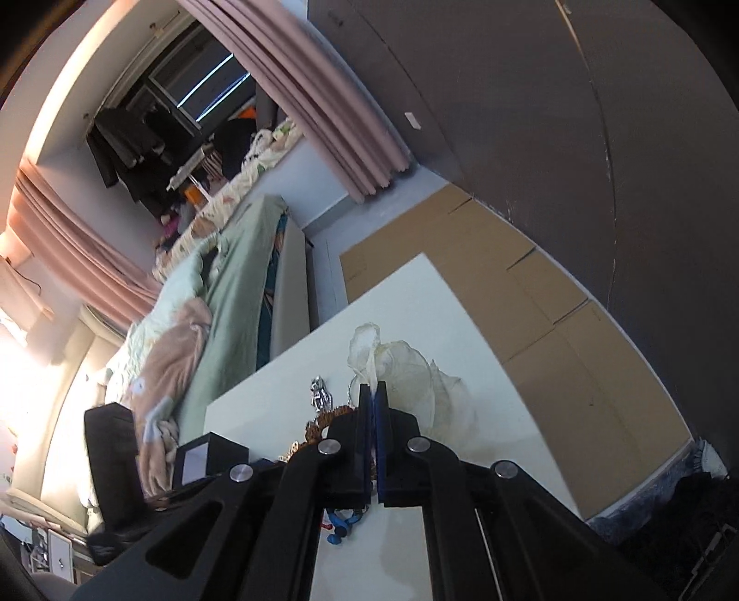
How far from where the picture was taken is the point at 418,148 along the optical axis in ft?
4.32

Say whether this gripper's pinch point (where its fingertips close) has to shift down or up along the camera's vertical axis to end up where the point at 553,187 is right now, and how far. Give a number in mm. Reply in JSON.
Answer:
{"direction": "up", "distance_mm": 328}

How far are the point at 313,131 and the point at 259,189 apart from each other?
0.51m

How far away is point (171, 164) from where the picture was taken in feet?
6.10

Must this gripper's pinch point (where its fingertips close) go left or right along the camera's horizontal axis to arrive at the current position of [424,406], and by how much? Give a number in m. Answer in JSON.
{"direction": "right", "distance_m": 0.026}

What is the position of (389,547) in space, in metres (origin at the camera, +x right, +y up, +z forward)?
(0.015, -0.170, 0.159)

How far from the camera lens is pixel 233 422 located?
364mm

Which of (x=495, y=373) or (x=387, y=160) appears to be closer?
(x=495, y=373)

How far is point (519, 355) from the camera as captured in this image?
2.048 feet

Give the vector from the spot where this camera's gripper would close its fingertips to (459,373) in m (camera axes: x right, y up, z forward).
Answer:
(0.071, -0.008, 0.087)

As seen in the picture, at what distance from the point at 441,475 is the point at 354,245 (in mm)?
1429

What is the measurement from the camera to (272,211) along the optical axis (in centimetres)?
137.5

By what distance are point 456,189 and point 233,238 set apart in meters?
1.06

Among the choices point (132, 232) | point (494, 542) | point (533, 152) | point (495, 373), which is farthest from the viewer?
point (132, 232)

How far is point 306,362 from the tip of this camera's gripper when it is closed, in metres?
0.23

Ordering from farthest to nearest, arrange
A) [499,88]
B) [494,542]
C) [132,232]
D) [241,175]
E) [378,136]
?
[132,232] > [241,175] > [378,136] > [499,88] > [494,542]

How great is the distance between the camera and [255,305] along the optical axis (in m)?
0.80

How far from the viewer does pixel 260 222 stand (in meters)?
1.16

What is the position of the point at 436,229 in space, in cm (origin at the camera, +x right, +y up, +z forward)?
(27.4, 35.8, 110.7)

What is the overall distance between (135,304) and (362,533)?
2.42 m

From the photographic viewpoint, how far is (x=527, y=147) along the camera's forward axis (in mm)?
484

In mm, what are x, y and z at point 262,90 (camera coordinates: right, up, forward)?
(-719, 1516, 1348)

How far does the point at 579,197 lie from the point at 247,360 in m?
0.82

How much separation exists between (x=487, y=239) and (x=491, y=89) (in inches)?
21.57

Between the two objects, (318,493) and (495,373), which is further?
(495,373)

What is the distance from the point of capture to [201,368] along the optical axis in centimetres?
57.3

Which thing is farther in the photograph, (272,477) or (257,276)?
(257,276)
